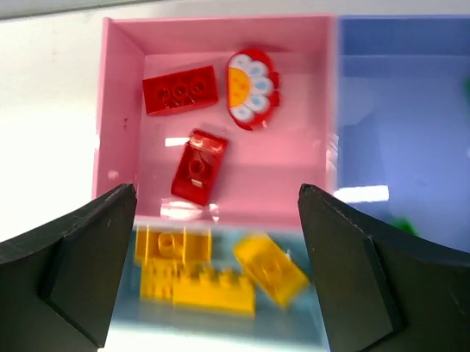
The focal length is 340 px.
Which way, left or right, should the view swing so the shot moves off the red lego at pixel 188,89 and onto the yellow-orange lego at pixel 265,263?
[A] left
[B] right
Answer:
[B] right
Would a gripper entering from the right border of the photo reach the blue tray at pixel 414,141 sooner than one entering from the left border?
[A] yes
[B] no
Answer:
[A] yes
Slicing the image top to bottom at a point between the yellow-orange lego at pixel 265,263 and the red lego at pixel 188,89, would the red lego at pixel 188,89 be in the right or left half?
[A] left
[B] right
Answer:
[A] left
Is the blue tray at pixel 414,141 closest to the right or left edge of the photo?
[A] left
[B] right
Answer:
[B] right
